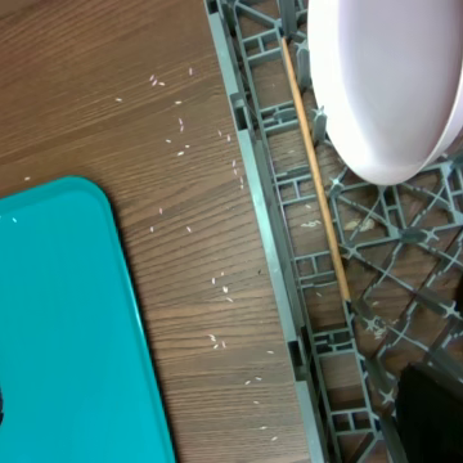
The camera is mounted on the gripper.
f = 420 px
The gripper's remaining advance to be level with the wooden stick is 33.7 cm.
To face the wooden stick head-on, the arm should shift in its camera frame up.
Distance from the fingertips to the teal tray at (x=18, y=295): 43.9 cm.
